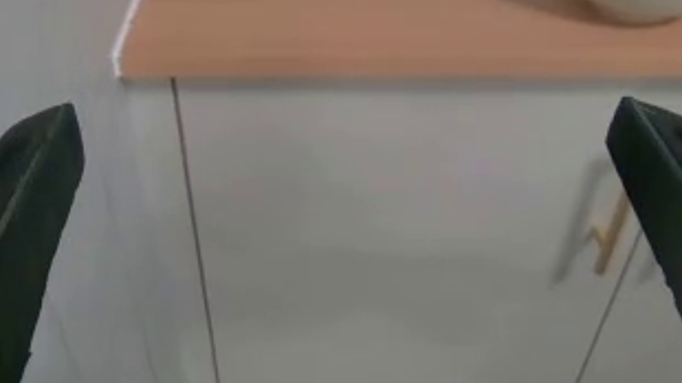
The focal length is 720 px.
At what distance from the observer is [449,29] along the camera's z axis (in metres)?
0.507

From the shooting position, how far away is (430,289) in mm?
683

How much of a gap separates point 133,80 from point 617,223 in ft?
1.329

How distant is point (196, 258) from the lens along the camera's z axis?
0.627m

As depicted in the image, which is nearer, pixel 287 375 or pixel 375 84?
pixel 375 84

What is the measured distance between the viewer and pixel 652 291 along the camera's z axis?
2.308ft

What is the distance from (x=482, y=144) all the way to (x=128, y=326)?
0.303 m

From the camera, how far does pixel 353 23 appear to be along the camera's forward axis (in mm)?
508

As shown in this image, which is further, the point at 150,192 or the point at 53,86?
the point at 150,192

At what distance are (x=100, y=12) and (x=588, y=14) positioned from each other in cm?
34.9

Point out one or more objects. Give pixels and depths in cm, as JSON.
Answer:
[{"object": "cabinets", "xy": [432, 260], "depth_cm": 65.4}]

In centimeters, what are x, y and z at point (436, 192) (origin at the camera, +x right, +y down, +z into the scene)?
(7.7, 0.0, 59.1)

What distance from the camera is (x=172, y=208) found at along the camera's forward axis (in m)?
0.579

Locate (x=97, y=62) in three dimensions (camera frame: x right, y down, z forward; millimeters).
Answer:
(-154, -82, 442)

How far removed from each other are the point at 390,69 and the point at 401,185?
12.7 cm

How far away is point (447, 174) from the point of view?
57.7cm

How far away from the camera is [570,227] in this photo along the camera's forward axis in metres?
0.637

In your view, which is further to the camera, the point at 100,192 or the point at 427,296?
the point at 427,296
